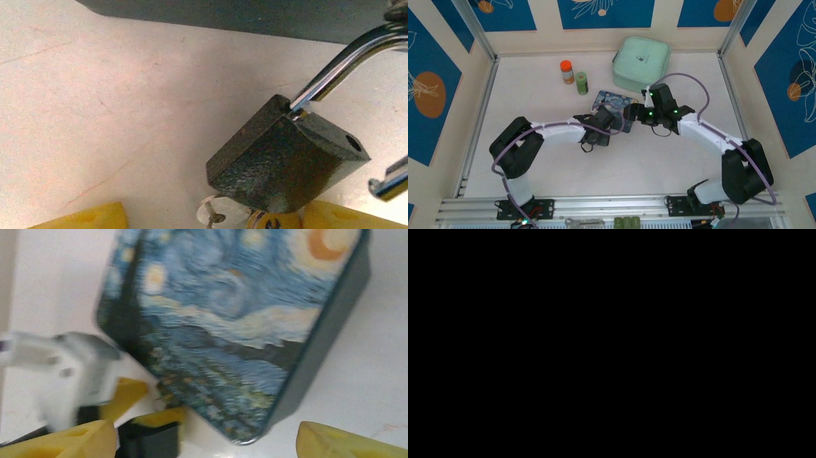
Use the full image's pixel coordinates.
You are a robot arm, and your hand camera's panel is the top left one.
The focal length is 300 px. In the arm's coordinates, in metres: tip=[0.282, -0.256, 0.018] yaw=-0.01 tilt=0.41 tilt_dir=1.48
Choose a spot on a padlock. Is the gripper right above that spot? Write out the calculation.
Padlock: pixel (284, 163)
Going straight down, the gripper lands at: (213, 217)
Error right in the picture ≈ 0.016 m
Error up in the picture ≈ 0.022 m
Picture right, in the arm's axes = (cos(yaw), sin(yaw)) = (cos(-0.01), sin(-0.01)) = (1.000, -0.010)
Picture up, in the arm's axes = (-sin(yaw), cos(yaw)) = (0.010, 1.000)
Move = error right × picture right + error up × picture up = 0.016 × (1.000, -0.010) + 0.022 × (0.010, 1.000) = (0.016, 0.022) m
New position = tip + move = (0.282, -0.256) + (0.016, 0.022) = (0.298, -0.234) m
Distance to move = √(0.016² + 0.022²) = 0.027 m
Lined up (within 0.02 m)? 0.027 ≥ 0.02, so no
